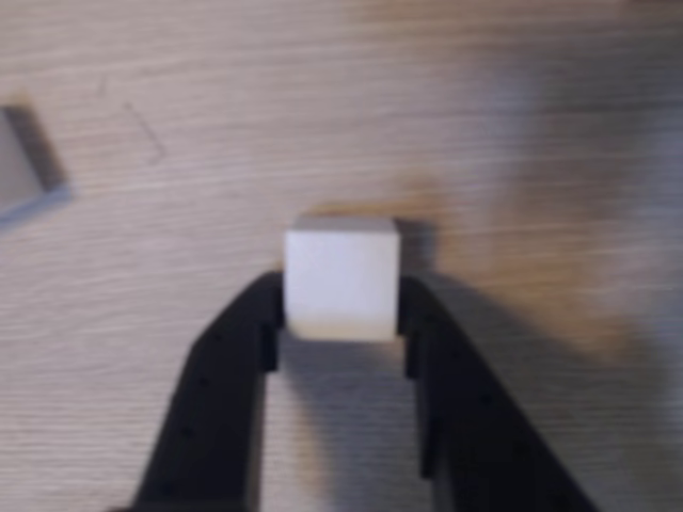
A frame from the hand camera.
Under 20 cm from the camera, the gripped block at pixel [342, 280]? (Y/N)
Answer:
Y.
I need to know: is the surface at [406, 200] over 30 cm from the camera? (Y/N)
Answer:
N.
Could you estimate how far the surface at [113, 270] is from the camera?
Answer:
About 12.9 cm from the camera.
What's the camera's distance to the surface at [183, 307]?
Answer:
Estimated at 13.1 cm.
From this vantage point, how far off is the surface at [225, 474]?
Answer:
Roughly 6.9 cm from the viewpoint.
